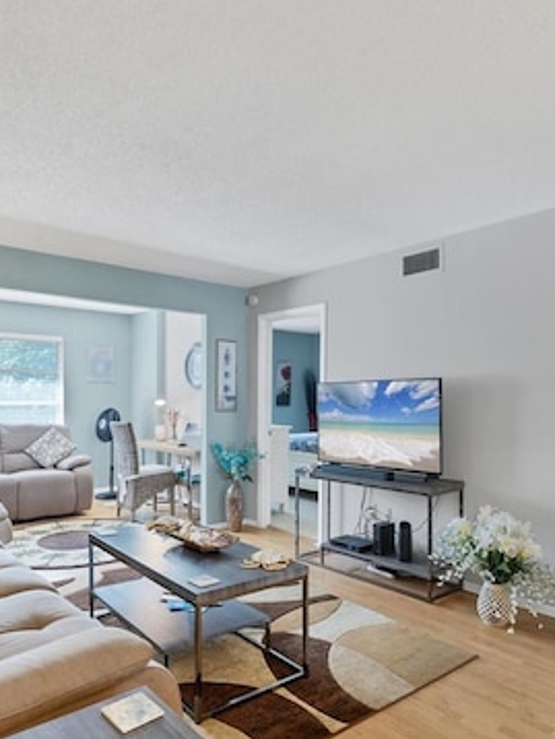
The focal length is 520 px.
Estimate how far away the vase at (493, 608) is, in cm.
300.7
